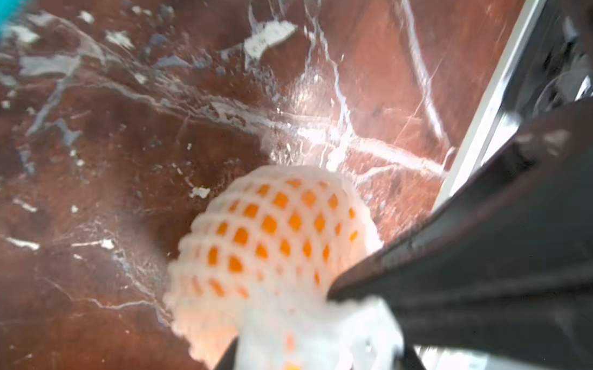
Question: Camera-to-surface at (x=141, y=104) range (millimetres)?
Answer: roughly 149 millimeters

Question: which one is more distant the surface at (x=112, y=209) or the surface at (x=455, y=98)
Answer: the surface at (x=455, y=98)

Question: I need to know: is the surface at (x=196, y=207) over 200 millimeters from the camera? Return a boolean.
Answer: false

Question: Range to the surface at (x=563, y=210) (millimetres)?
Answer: roughly 59 millimeters

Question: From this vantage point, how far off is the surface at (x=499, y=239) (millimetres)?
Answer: roughly 66 millimeters

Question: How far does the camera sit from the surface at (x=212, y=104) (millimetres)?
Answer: roughly 161 millimeters

